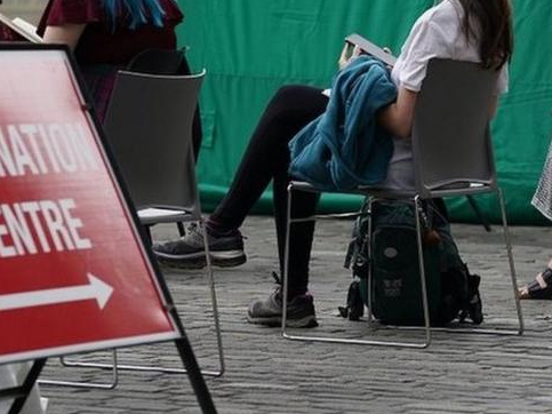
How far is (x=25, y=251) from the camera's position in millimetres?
10241

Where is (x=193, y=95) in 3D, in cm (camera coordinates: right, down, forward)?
(-27, -37, 1449)

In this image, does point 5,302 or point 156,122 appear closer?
point 5,302

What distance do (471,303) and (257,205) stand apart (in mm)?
9433

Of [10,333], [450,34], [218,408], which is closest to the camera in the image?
[10,333]

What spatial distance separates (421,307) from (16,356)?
20.2 feet

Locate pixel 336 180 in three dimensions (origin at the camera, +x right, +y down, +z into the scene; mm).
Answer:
(213, -94, 15335)

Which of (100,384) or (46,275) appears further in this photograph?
(100,384)

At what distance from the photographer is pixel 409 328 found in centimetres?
1611

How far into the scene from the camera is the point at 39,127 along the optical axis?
35.0 feet

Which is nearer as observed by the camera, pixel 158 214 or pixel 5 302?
pixel 5 302

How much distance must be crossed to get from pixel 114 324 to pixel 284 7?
49.0 ft

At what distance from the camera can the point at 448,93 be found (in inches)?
606

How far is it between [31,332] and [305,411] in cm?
246

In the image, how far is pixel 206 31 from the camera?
83.8ft

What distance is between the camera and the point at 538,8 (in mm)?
23904

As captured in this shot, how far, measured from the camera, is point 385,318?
16110 mm

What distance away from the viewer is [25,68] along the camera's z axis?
35.5 feet

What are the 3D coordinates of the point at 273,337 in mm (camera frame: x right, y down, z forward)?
(-8, 468, 15618)

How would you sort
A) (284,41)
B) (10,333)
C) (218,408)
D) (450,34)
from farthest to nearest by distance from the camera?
1. (284,41)
2. (450,34)
3. (218,408)
4. (10,333)

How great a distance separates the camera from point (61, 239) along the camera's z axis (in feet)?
34.2

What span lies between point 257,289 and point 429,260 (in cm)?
272

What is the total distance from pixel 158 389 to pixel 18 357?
11.0ft
